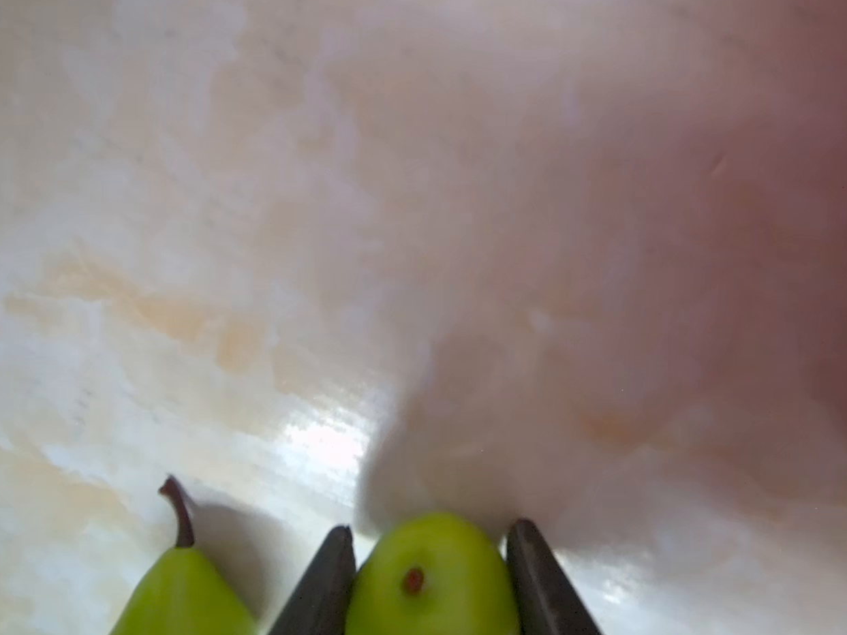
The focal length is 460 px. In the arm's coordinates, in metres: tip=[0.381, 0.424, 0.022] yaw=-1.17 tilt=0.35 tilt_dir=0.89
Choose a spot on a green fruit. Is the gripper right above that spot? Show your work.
Green fruit: at (433, 610)
Spot straight below the gripper: (429, 549)
Error right in the picture: about 0.003 m
Error up in the picture: about 0.003 m
Picture right, in the arm's axes = (cos(yaw), sin(yaw)) = (cos(-1.17), sin(-1.17)) = (0.390, -0.921)
Picture up, in the arm's axes = (-sin(yaw), cos(yaw)) = (0.921, 0.390)
Move = error right * picture right + error up * picture up = 0.003 * (0.390, -0.921) + 0.003 * (0.921, 0.390) = (0.004, -0.002) m
Target = tip + move = (0.381, 0.424) + (0.004, -0.002) = (0.385, 0.422) m
Length of the move = sqrt(0.004^2 + (-0.002)^2) = 0.004 m
Lined up (within 0.02 m)? 0.004 < 0.02, so yes
